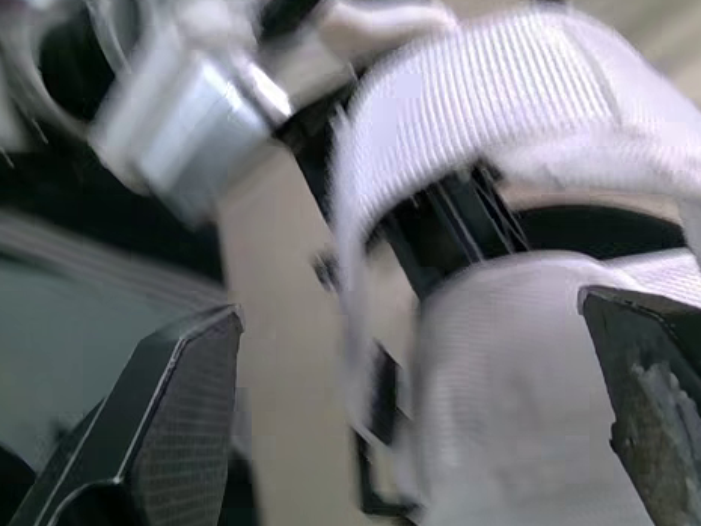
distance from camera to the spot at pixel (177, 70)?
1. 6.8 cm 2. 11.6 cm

2

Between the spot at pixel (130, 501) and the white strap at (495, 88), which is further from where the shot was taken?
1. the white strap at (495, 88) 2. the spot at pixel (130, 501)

1

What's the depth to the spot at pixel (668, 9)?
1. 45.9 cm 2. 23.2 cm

2

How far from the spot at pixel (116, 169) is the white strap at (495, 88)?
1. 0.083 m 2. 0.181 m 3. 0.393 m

1

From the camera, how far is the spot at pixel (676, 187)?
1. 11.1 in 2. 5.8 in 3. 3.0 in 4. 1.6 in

3

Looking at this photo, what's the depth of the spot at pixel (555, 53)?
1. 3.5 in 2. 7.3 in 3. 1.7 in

1

